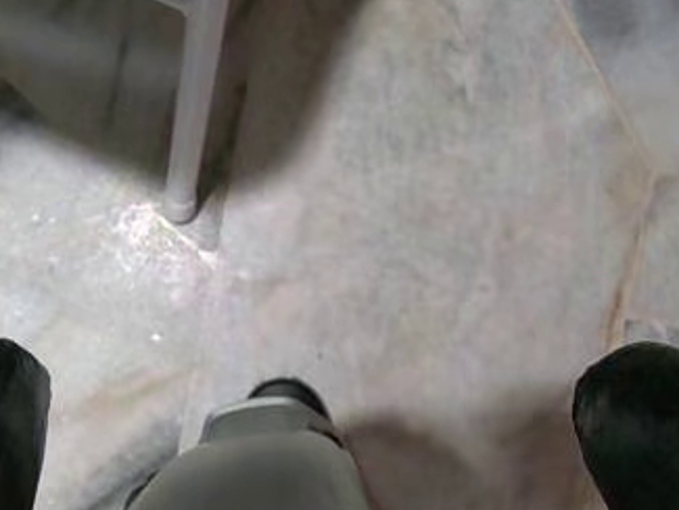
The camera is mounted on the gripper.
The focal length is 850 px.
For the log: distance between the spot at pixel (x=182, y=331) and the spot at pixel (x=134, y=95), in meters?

0.171

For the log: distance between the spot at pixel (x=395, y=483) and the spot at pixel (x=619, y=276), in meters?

0.216

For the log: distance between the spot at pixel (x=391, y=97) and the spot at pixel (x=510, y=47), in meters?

0.091

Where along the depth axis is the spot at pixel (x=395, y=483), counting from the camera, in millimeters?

599

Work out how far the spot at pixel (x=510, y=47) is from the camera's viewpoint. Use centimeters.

62.1

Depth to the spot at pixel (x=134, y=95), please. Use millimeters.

599

